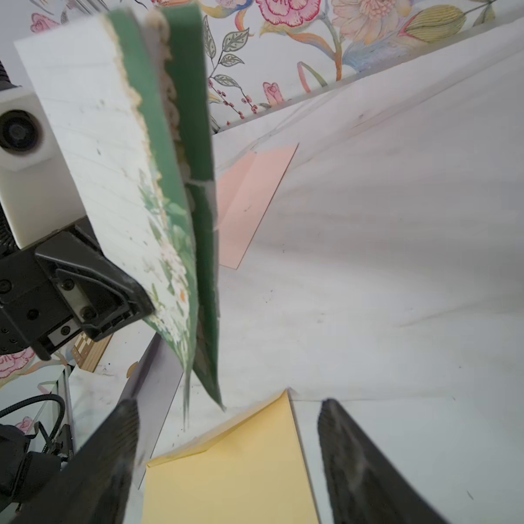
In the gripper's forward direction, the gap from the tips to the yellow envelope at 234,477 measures 9.5 centimeters.
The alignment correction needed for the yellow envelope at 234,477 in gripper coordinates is 0.6 centimeters right and 21.2 centimeters down.
